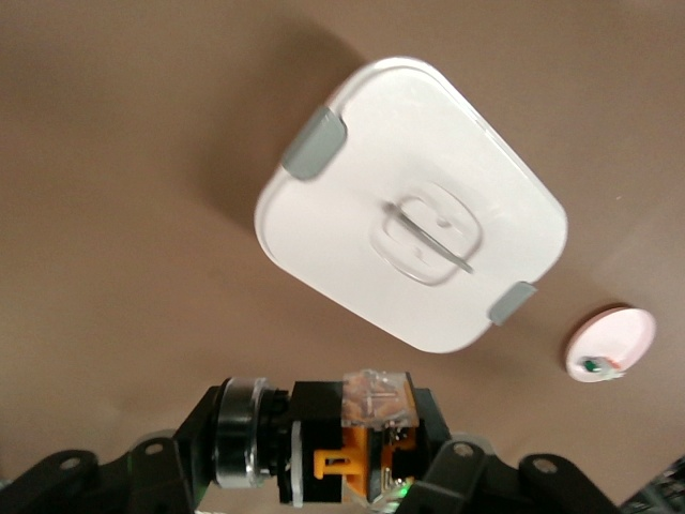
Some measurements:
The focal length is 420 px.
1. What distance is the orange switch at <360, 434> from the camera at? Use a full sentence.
The distance from the camera to the orange switch at <360, 434> is 12.2 cm.
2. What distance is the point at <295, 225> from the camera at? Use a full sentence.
In this image, the depth of the point at <295, 225> is roughly 39.9 cm.
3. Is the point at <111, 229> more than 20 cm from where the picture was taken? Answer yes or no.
Yes.
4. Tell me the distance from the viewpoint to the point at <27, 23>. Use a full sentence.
The distance from the camera to the point at <27, 23> is 40.5 cm.
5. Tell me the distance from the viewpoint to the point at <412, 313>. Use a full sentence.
The range from the camera to the point at <412, 313> is 48.8 cm.
